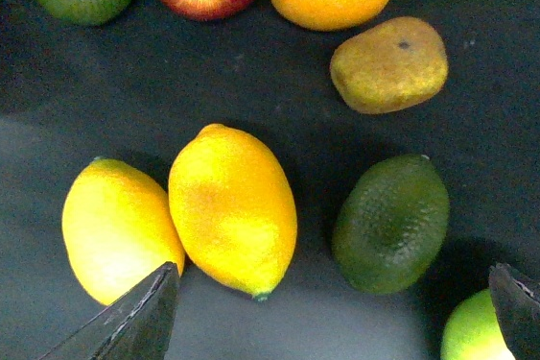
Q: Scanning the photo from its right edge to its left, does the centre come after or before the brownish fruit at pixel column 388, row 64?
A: after
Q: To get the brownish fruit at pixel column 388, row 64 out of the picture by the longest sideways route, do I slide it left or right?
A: left
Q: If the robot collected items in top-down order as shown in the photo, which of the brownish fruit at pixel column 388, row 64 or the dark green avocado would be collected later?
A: the dark green avocado
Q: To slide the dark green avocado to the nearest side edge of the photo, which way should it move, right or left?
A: right
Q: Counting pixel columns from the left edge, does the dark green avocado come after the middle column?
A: yes
